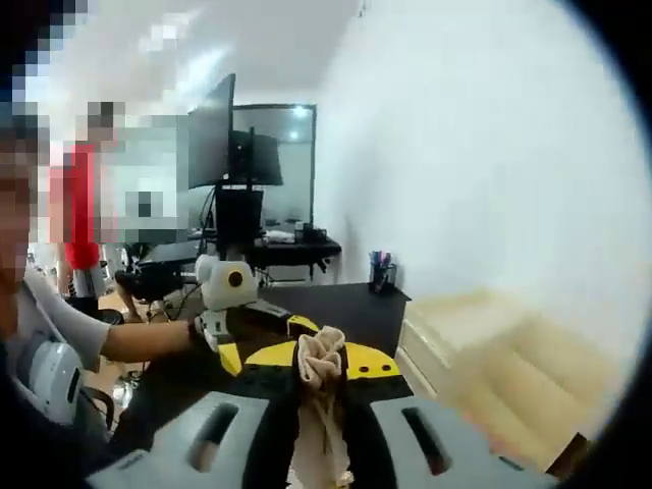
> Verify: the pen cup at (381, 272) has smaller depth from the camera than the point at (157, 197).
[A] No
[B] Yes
[B] Yes
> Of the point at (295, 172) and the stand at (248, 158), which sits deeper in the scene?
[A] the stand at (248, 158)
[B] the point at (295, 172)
[B] the point at (295, 172)
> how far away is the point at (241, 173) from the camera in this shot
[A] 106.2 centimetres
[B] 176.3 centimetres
[A] 106.2 centimetres
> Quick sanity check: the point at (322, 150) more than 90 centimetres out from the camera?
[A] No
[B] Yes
[B] Yes
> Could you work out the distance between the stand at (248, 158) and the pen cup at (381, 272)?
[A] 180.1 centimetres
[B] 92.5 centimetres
[B] 92.5 centimetres
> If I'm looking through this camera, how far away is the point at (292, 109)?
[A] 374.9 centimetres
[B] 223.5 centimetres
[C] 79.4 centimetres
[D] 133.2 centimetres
[B] 223.5 centimetres
